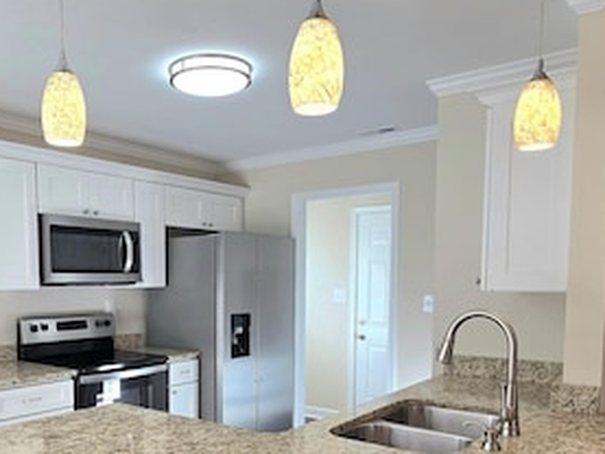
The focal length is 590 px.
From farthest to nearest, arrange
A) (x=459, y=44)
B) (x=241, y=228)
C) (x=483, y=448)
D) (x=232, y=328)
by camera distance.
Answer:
(x=241, y=228), (x=232, y=328), (x=459, y=44), (x=483, y=448)

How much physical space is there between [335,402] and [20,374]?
3.72 metres

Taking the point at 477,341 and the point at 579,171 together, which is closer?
the point at 579,171

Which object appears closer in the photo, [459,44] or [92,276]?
[459,44]

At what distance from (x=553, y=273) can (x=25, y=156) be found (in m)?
2.79

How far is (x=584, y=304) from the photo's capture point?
7.38ft

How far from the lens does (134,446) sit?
1.48 metres

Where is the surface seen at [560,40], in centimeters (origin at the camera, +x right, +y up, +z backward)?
(101, 71, -276)

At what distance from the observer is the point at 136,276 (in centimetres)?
398

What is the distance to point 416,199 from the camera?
14.3ft

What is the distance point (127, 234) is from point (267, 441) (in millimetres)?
2644

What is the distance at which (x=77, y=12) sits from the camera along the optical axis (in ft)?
7.53

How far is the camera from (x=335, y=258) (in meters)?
6.13

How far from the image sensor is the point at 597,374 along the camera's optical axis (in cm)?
221

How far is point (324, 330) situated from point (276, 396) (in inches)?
66.6

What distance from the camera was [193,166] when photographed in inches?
198

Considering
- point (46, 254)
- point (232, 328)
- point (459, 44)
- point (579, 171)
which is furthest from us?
point (232, 328)

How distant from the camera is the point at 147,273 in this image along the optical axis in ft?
13.4

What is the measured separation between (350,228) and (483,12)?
3613mm

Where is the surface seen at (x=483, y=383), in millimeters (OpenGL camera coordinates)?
(830, -753, -2845)

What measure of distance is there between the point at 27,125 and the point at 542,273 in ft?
10.1

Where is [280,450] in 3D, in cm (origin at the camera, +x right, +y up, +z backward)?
(-6, -59, -148)
